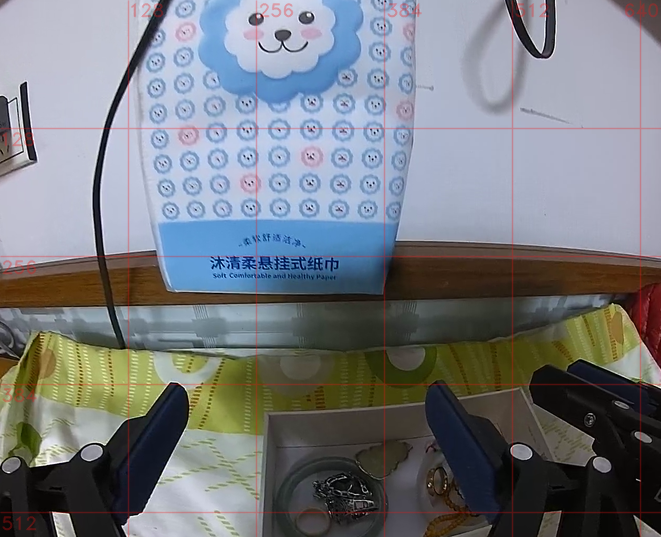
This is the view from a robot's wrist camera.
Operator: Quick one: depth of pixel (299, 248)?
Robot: In camera coordinates, pixel (299, 248) has a depth of 18.7 centimetres.
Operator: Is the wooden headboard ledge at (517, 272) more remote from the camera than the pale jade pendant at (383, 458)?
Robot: Yes
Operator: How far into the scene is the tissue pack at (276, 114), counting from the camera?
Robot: The range from the camera to the tissue pack at (276, 114) is 14.7 centimetres.
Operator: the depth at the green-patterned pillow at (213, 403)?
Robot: The camera is separated from the green-patterned pillow at (213, 403) by 23.0 centimetres.
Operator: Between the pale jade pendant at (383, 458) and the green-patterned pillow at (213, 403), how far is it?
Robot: Taking depth into account, the green-patterned pillow at (213, 403) and the pale jade pendant at (383, 458) are 13.9 centimetres apart.
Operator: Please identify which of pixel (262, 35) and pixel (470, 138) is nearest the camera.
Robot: In this photo, of pixel (262, 35) and pixel (470, 138), the one closer to the camera is pixel (262, 35).
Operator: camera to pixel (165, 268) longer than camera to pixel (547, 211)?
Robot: No
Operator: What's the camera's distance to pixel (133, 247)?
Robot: Looking through the camera, pixel (133, 247) is about 25.5 centimetres away.
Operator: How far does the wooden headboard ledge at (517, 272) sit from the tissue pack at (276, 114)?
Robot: The distance of the tissue pack at (276, 114) from the wooden headboard ledge at (517, 272) is about 23.2 centimetres.
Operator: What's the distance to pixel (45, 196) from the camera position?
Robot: Pixel (45, 196) appears at a camera distance of 22.6 centimetres.
